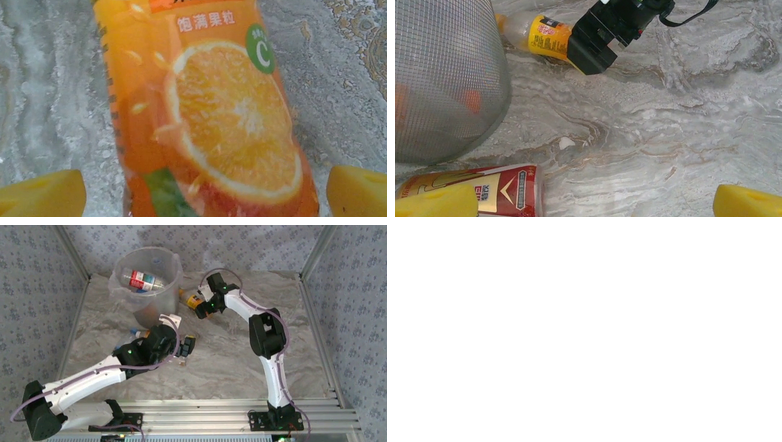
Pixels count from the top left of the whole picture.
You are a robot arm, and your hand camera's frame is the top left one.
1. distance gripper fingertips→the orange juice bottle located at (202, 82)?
Around 1.6 in to the orange juice bottle located at (202, 82).
